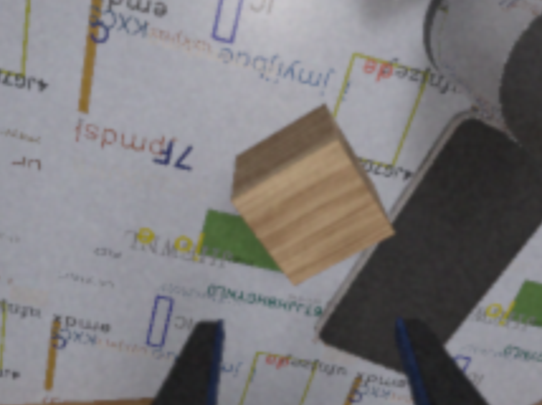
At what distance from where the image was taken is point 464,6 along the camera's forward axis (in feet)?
0.728

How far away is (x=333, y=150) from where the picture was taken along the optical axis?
23.7 centimetres

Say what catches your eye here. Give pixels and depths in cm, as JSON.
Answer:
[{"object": "phone", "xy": [444, 241], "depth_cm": 31.0}, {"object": "block", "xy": [307, 196], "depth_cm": 24.7}]

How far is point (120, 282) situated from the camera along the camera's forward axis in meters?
0.329

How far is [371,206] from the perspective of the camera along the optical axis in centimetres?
24.9

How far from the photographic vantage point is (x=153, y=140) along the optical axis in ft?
0.953
